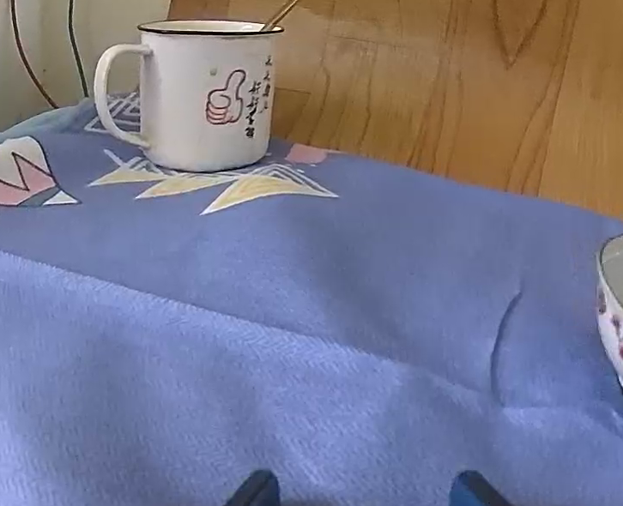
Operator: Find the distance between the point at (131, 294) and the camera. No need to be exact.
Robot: 0.24 m.
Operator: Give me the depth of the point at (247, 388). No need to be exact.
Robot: 0.20 m.
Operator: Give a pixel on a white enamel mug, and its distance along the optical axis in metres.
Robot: (205, 93), 0.36 m
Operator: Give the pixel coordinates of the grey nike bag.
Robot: Not visible.
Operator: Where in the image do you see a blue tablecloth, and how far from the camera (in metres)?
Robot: (274, 334), 0.22 m
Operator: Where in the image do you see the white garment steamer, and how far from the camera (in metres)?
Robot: White garment steamer not found.
